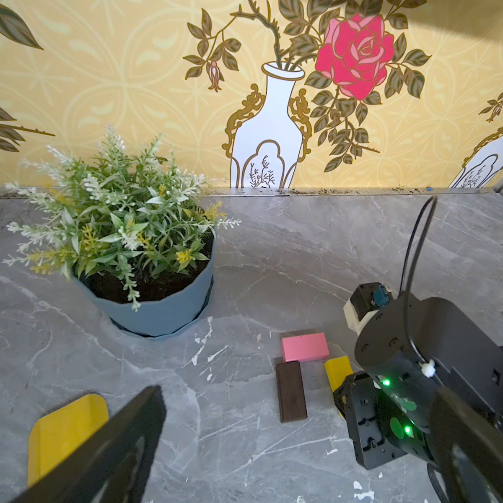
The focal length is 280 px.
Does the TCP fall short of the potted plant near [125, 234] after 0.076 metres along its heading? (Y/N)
Y
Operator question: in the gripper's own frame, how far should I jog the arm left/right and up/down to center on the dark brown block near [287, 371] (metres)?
left: 0.004 metres, down: 0.202 metres
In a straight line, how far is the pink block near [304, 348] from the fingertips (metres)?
0.284 metres
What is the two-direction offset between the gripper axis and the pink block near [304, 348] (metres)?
right: 0.017 metres, down: 0.194 metres
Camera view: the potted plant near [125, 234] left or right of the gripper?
left
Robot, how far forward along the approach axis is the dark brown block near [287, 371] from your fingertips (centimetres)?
18.0 centimetres
